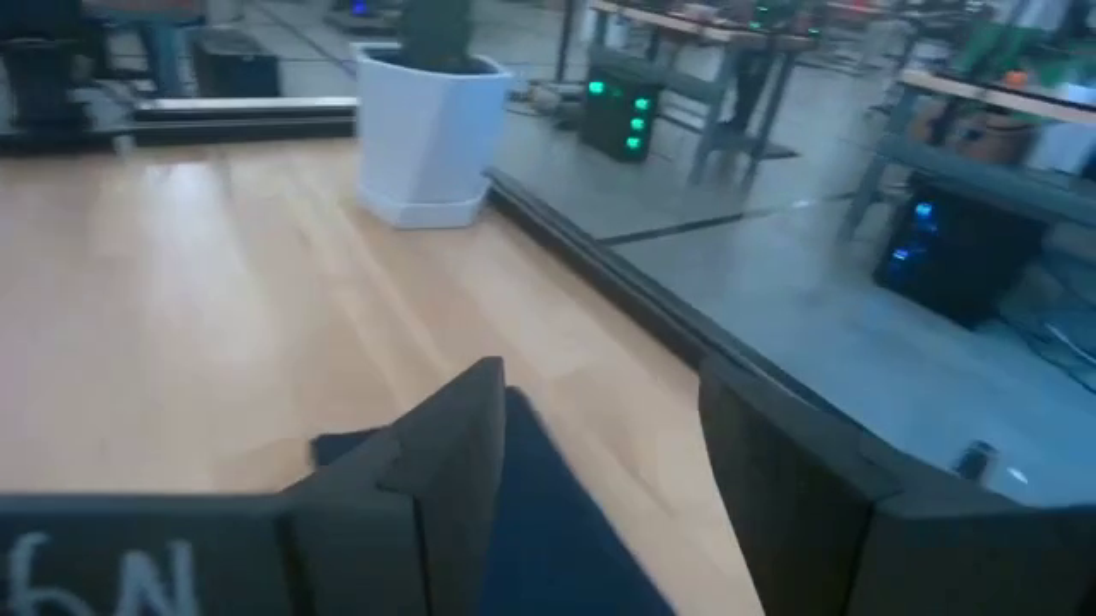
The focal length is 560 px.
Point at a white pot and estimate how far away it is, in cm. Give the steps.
Location: (428, 112)
Edges: (432, 72), (432, 226)
Span in the image = 226 − 72 = 154 px
Real span ≈ 13.6 cm
Depth = focal length × real span ÷ span in the image = 560 × 13.6 ÷ 154 = 49.5 cm
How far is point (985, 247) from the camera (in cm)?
206.4
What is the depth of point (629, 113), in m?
3.31
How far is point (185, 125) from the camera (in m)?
0.61
